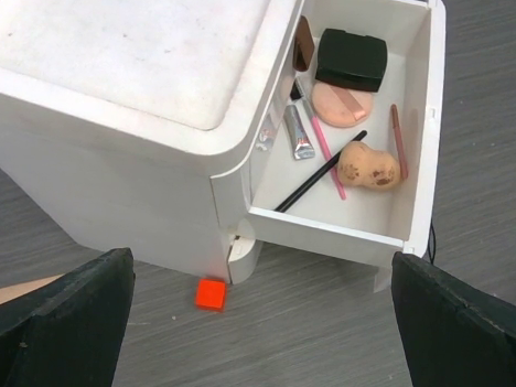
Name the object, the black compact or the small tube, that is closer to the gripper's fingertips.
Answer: The small tube.
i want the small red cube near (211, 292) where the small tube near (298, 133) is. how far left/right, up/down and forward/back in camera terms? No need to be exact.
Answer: Right: 8 centimetres, up: 15 centimetres, back: 1 centimetre.
